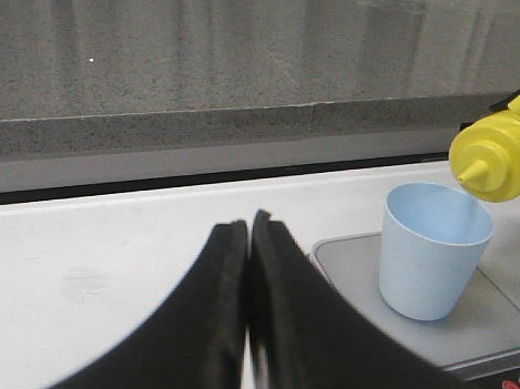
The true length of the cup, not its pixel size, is 3.8 inches.
